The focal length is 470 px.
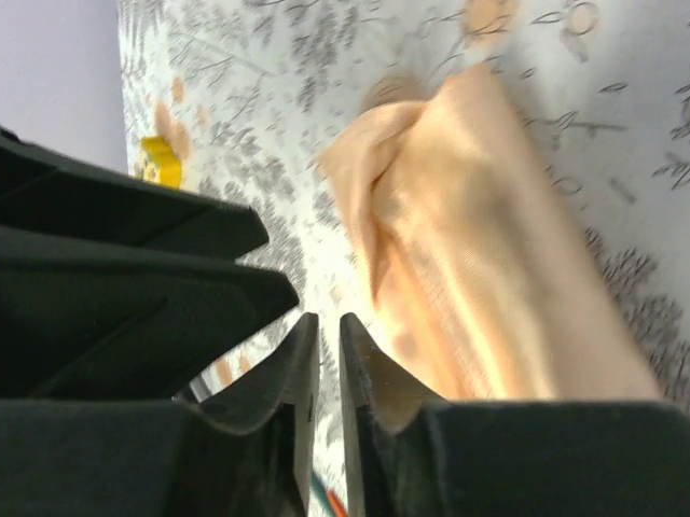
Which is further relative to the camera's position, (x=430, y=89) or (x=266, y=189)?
(x=266, y=189)

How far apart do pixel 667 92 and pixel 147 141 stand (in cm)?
38.2

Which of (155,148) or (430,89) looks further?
(155,148)

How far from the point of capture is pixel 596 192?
132 mm

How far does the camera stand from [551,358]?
132 millimetres

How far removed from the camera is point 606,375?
0.127 m

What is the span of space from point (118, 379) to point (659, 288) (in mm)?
144

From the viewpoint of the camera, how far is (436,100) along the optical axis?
0.457 feet

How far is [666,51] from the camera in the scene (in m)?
0.112

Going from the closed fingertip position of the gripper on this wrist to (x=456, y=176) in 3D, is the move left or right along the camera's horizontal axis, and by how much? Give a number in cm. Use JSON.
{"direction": "right", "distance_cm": 3.8}

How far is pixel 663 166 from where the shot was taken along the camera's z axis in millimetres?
118

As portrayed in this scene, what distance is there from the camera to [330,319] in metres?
0.255

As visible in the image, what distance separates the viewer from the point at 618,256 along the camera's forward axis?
131 millimetres

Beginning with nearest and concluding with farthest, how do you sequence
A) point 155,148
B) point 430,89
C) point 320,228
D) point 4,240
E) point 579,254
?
point 4,240 → point 579,254 → point 430,89 → point 320,228 → point 155,148

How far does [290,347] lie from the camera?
11.0 cm

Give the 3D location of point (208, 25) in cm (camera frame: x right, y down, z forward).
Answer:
(-8.6, -14.6, 29.0)

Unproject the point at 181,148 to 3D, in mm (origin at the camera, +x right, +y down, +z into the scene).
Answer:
(-133, -89, 374)

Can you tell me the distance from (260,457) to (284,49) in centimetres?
21.6

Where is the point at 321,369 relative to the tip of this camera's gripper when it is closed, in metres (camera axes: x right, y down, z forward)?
(-0.009, 0.046, 0.126)

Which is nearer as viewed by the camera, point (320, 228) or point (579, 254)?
point (579, 254)

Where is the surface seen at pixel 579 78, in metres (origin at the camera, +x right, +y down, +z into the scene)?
(0.064, -0.049, 0.128)

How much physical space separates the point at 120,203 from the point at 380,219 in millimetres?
90

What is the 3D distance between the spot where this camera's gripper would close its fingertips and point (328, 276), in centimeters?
9.9

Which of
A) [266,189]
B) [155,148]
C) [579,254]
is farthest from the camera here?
[155,148]

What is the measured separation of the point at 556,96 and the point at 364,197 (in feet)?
0.234

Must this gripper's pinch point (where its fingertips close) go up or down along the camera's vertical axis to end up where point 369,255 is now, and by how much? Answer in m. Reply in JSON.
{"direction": "up", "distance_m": 0.021}

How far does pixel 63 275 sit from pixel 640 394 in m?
0.147
